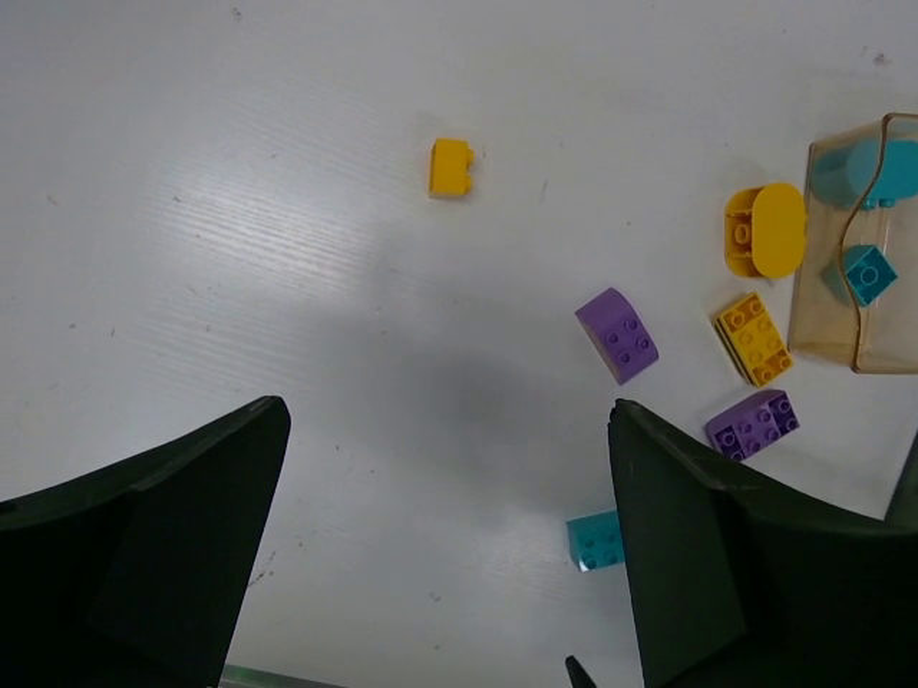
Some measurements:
how far is the rounded yellow lego at (762,230) in front of gripper along the direction its pointing
[centimeters] No need to be exact. Tell me briefly. Estimated 22 cm.
Give me the fingertip distance to the square purple brick at (752,424). [centimeters] No need to be exact. Tell me briefly. Looks like 33 cm.
How much approach distance remains between the fingertips and the small teal cube? [centimeters] No need to be exact. Tell me briefly. About 21 cm along the axis.
what sideways move puts the gripper in line with the rounded yellow lego at (762,230)? [centimeters] No need to be exact. Tell me briefly. Looks like 20 cm to the right.
Fingertip proximity: the studded yellow brick at (753,338) or the sloped purple brick at (618,334)? Answer in a sentence. It's the sloped purple brick.
Robot, is the small yellow brick at (451,166) under 30 cm from your finger tips? Return a boolean. True
Determine the axial distance between the fingertips and the rounded teal lego at (900,171). [centimeters] No need to be exact. Tell me briefly. 25 cm or so.
